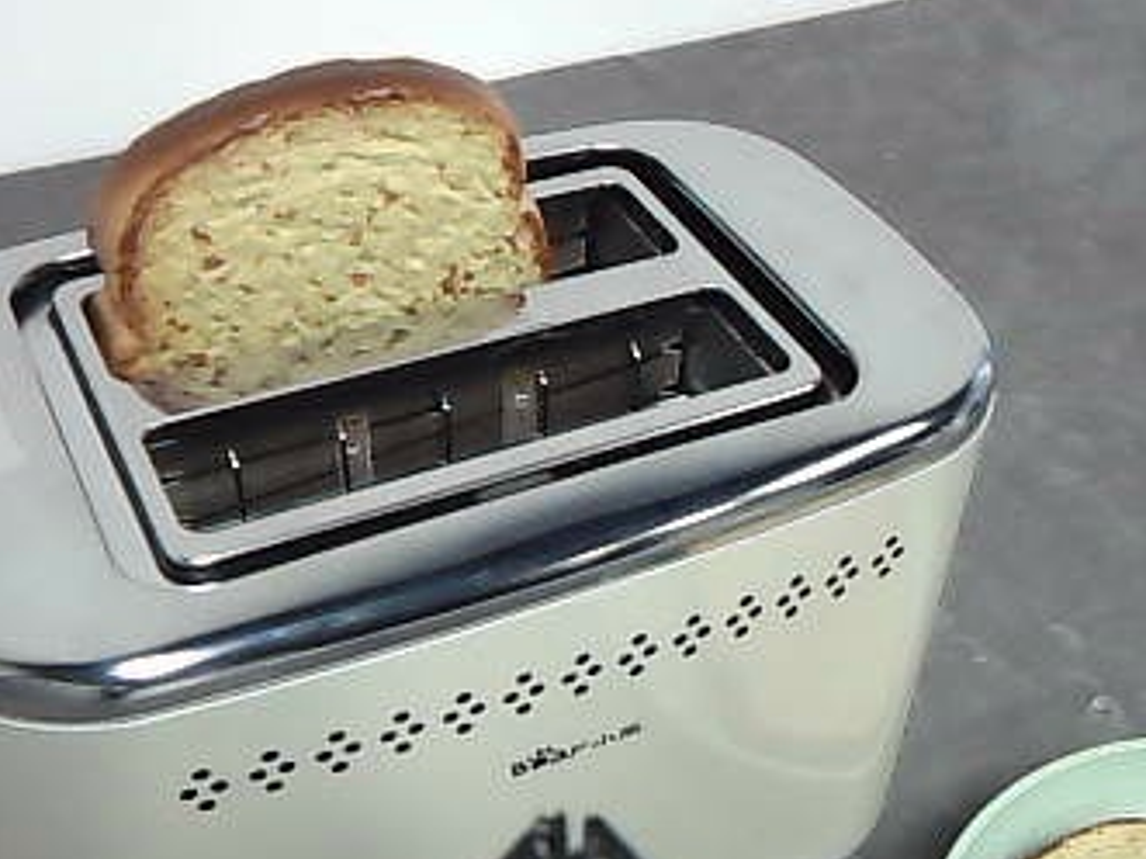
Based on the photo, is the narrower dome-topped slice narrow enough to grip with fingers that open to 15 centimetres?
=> Yep.
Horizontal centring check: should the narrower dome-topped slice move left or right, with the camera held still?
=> right
